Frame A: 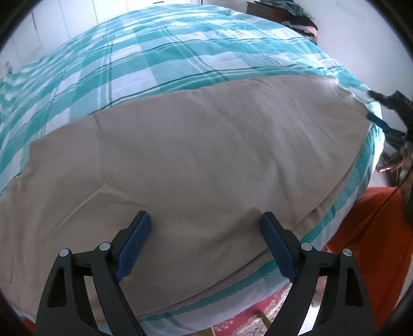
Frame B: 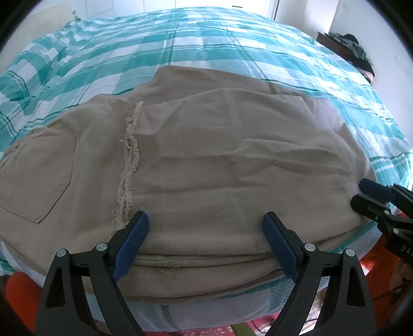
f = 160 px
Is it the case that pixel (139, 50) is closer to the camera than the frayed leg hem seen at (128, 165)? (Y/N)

N

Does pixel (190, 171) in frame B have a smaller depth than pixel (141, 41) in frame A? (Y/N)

Y

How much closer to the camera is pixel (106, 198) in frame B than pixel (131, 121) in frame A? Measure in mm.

51 mm

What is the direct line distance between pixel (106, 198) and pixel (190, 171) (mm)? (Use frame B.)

around 77 mm

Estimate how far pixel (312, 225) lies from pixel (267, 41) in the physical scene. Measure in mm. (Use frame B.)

around 549 mm

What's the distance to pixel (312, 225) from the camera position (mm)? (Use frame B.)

around 106 mm

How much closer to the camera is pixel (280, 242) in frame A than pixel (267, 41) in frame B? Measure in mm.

283 mm

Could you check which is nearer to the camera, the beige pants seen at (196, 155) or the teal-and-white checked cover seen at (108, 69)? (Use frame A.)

the beige pants

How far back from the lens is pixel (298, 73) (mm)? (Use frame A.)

around 249 mm

